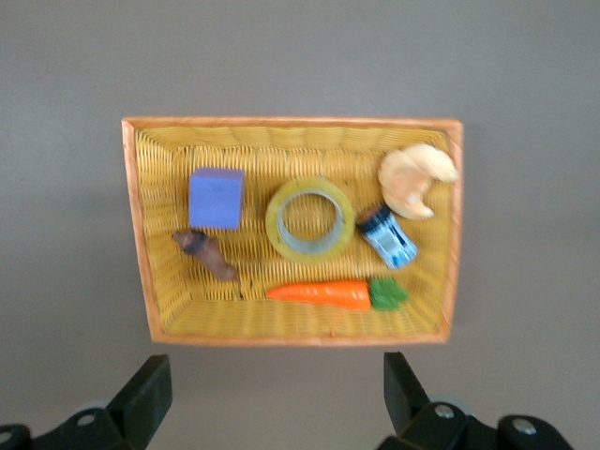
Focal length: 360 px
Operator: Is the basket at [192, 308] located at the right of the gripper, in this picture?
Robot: no
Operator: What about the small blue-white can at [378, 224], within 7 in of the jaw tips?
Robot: no
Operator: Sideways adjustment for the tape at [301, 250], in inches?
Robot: right by 0.5 in
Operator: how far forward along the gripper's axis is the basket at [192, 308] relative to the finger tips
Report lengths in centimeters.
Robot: 33.8 cm
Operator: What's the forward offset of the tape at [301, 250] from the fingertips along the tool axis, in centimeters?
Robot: 31.7 cm
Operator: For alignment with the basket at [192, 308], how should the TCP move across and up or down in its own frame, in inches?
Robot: left by 5.5 in and down by 3.8 in
